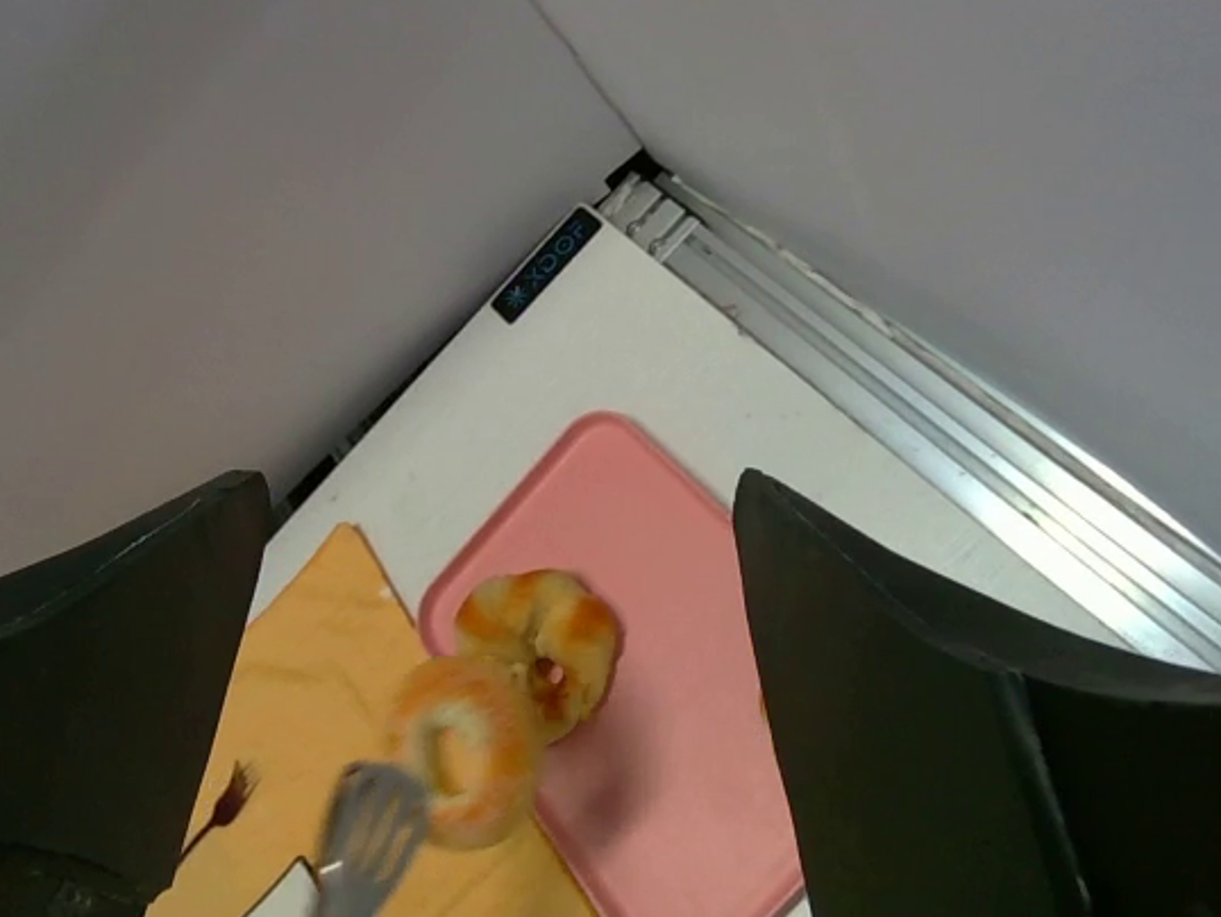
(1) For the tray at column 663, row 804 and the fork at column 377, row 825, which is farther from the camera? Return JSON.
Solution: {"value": "tray"}
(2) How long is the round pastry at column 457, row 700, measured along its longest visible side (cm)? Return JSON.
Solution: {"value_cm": 9.8}
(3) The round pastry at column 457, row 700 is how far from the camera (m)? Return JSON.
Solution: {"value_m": 0.468}
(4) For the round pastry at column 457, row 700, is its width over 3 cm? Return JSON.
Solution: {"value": true}
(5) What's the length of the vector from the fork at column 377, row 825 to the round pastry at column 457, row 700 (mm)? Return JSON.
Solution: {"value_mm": 73}
